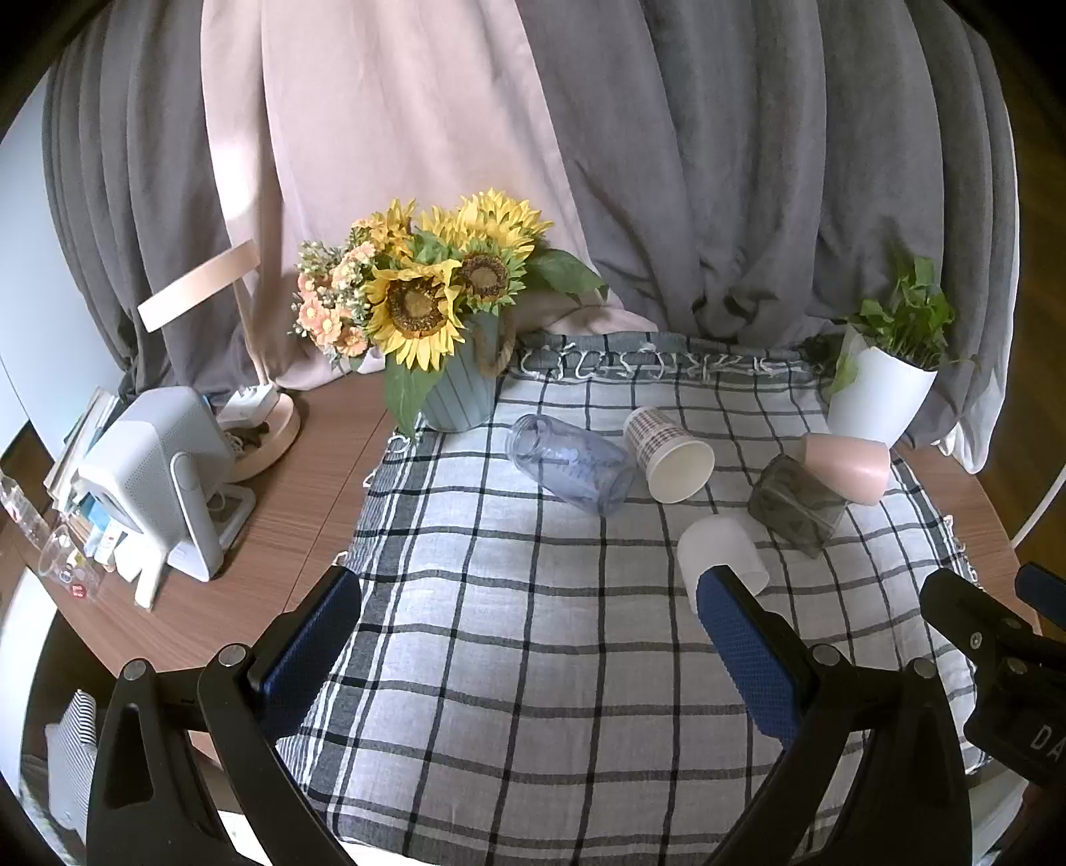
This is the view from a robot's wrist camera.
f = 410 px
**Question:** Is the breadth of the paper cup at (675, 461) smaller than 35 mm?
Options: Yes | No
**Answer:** No

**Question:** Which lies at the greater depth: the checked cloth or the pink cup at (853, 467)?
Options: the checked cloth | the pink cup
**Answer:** the pink cup

